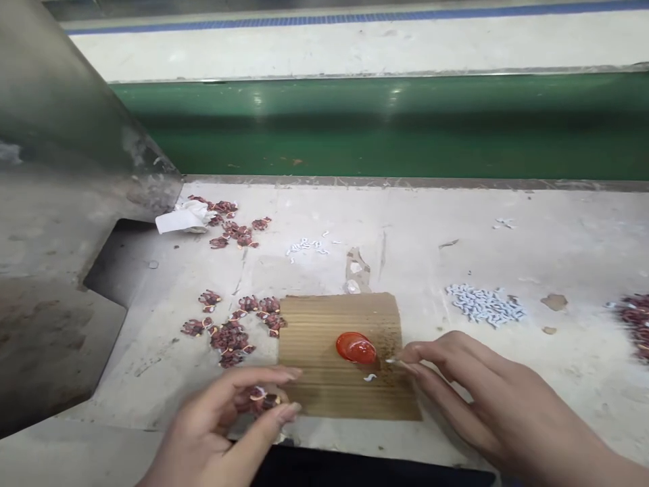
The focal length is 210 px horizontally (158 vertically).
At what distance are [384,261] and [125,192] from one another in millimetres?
339

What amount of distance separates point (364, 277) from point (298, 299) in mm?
95

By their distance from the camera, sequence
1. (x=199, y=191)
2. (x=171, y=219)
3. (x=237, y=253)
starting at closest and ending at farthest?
1. (x=171, y=219)
2. (x=237, y=253)
3. (x=199, y=191)

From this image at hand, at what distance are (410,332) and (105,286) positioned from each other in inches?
15.58

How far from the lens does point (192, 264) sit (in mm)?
266

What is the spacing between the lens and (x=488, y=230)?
13.99 inches

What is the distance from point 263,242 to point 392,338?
0.219 metres

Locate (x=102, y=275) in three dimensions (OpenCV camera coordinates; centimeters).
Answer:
(-30.8, 5.9, 24.0)

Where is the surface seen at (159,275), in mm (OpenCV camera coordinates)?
(-223, 58, 252)

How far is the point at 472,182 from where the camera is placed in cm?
39.5

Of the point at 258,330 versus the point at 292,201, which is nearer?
the point at 258,330

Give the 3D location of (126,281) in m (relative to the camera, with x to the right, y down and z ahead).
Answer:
(-0.268, 0.069, 0.242)

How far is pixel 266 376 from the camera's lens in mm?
152

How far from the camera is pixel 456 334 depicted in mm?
191

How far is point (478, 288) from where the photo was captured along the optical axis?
31.1 cm

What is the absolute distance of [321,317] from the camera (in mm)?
258

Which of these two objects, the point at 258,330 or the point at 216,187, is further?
the point at 216,187

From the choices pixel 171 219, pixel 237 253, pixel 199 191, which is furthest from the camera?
pixel 199 191

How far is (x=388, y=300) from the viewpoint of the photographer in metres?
0.283

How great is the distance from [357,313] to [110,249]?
0.361 metres

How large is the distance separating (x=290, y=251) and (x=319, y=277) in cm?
6.0

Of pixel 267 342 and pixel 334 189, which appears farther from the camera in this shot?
pixel 334 189

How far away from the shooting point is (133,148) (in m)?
0.209
